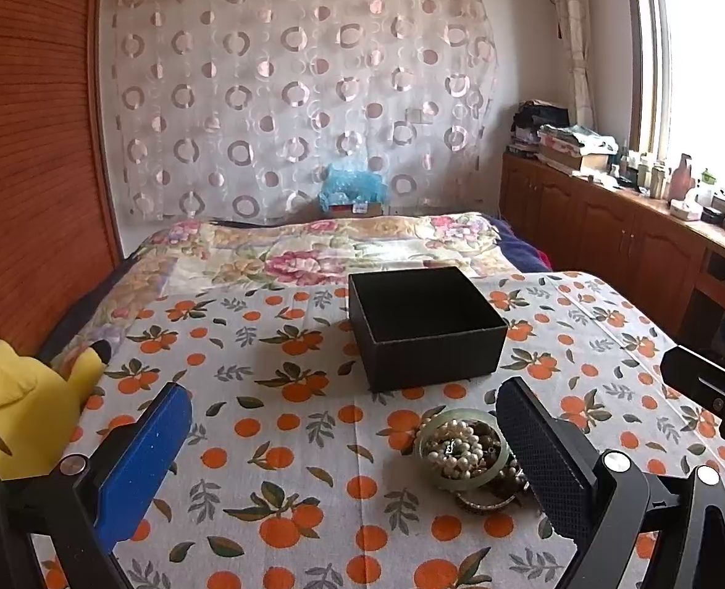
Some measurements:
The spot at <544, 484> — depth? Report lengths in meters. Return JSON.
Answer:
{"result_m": 0.078}
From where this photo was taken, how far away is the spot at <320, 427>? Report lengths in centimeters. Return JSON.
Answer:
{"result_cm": 30.0}
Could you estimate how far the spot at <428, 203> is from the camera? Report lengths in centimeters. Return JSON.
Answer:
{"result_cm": 227.9}
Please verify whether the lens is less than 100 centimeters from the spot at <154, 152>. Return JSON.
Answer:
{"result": false}
